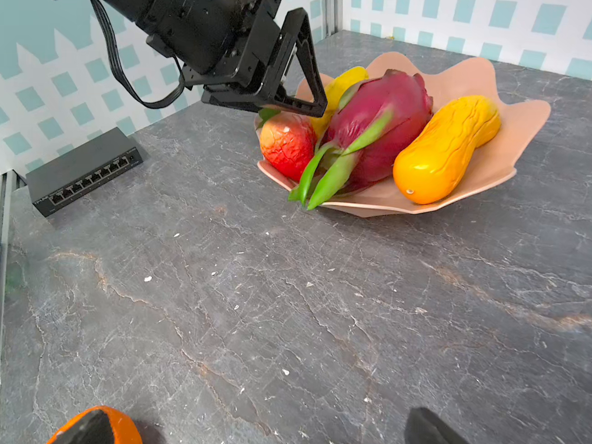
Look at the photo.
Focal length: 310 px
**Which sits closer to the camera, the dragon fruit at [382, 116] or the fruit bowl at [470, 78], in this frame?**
dragon fruit

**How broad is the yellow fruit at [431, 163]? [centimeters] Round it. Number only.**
5

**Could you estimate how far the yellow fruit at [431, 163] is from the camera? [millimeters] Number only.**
235

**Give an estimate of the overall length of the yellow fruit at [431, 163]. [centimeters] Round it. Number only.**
11

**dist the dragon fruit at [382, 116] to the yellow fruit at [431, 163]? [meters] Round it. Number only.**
0.06

